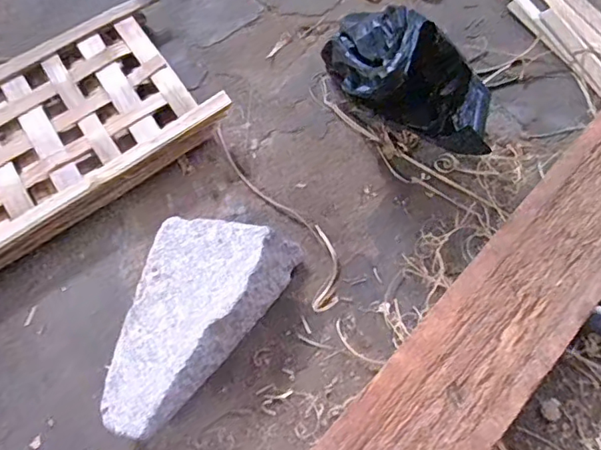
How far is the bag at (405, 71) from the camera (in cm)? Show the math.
Endpoints: (322, 50), (491, 152)
True size ≈ 20.2 cm
Size in pixels = √((491 − 322)² + (152 − 50)²) = 197 px
Focal length ≈ 530 px
Depth = focal length × true size ÷ size in pixels = 530 × 20.2 ÷ 197 = 54.3 cm
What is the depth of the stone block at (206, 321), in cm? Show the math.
Endpoints: (251, 224), (111, 433)
True size ≈ 24.2 cm
Size in pixels = √((251 − 111)² + (433 − 224)²) = 252 px
Depth = focal length × true size ÷ size in pixels = 530 × 24.2 ÷ 252 = 50.9 cm
